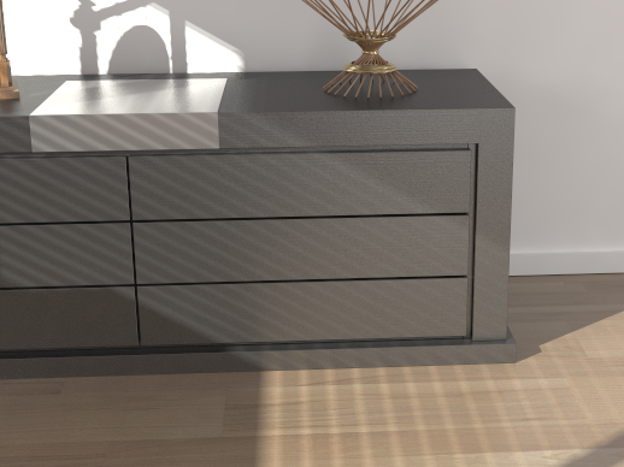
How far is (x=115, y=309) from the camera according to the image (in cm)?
245

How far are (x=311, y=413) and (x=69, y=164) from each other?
2.46 ft

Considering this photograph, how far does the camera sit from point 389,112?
232cm

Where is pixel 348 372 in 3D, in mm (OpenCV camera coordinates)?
(85, 319, 2468)

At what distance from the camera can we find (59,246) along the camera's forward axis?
240 cm

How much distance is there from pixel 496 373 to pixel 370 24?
3.24ft

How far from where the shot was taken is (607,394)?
234cm

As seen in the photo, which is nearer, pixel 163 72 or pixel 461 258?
pixel 461 258

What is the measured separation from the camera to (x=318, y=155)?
235cm

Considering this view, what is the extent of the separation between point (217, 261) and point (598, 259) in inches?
46.8

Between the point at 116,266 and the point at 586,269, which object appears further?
the point at 586,269

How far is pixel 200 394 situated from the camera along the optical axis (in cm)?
238

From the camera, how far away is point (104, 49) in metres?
2.82

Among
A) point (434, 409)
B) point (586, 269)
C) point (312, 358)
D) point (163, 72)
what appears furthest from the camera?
point (586, 269)

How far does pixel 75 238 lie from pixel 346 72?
28.7 inches

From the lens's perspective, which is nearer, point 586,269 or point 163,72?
point 163,72

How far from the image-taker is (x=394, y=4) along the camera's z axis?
2.79 meters

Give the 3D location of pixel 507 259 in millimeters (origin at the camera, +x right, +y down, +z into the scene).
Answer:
(449, 59, 2433)

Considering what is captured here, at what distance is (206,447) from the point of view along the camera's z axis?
2.17 metres

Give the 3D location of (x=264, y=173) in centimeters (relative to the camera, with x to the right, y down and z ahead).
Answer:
(-10, -13, 236)

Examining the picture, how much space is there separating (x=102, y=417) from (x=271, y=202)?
581 millimetres

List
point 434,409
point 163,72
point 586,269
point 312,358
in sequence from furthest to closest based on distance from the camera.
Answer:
point 586,269 → point 163,72 → point 312,358 → point 434,409

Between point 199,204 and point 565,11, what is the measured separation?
1.15 m
